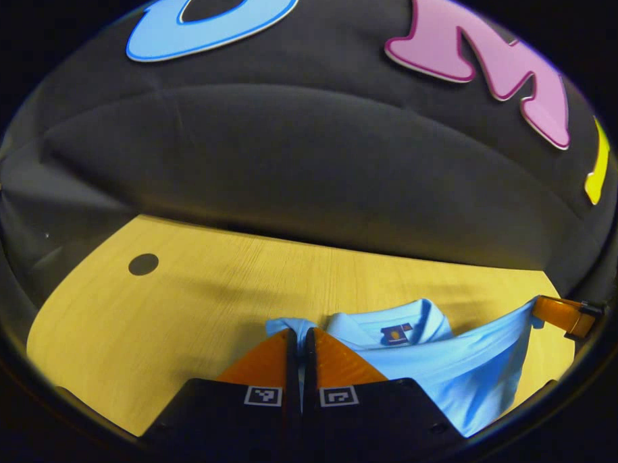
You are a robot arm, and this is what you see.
<question>So how far away from us is the spot at column 278, row 300 in this picture? Round it. Tell me briefly.</question>
<answer>26 cm or so.</answer>
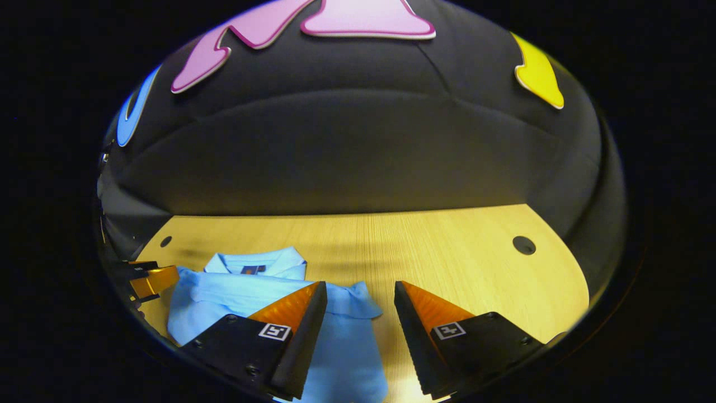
<question>So how far away from us is the spot at column 488, row 151 in this picture? Round it. Tell me briefly.</question>
<answer>24 cm or so.</answer>
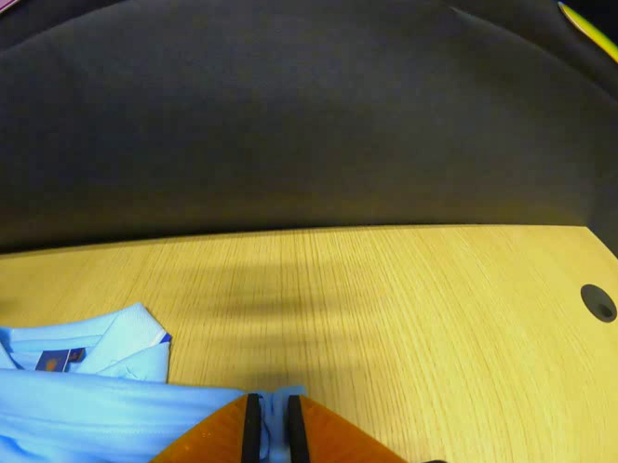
<question>So how far away from us is the spot at column 458, row 409 in this picture? Round it. Tell me briefly.</question>
<answer>13 cm or so.</answer>
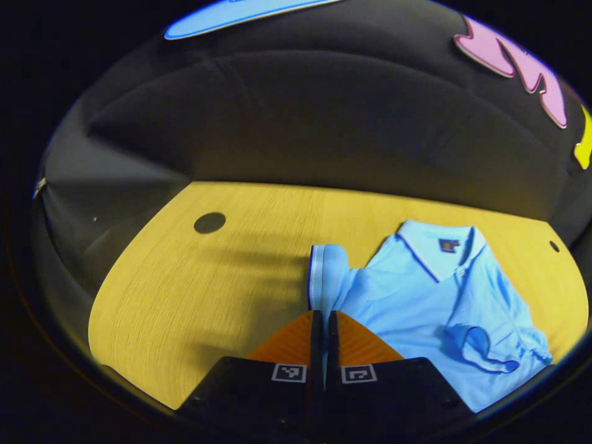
<question>So how far away from us is the spot at column 319, row 209 in this picture? Round it. Tell me briefly.</question>
<answer>32 cm or so.</answer>
